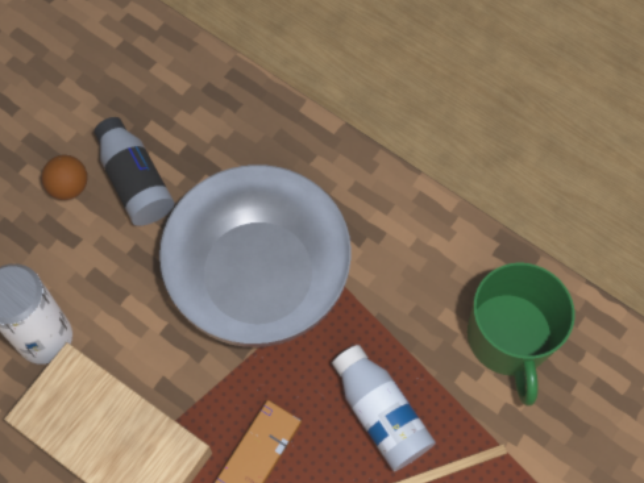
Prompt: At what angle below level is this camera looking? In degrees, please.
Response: 68

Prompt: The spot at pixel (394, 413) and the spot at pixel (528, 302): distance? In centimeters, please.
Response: 18.2

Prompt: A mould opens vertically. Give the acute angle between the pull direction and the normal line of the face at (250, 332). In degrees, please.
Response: 41

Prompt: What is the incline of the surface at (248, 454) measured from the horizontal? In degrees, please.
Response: 0

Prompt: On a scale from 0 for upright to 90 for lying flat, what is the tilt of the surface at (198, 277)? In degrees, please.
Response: 55

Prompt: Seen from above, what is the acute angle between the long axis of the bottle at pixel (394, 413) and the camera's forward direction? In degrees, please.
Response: 35

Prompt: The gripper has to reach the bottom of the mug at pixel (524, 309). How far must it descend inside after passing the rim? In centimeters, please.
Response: 7.2

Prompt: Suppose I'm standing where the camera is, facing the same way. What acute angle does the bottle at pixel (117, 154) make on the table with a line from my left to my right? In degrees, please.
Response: 61

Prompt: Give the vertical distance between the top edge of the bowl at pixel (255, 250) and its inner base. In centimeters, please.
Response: 5.7

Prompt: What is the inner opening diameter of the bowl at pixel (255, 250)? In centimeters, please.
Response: 17.2

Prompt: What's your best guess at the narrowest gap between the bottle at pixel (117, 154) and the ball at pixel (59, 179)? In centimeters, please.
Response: 1.6

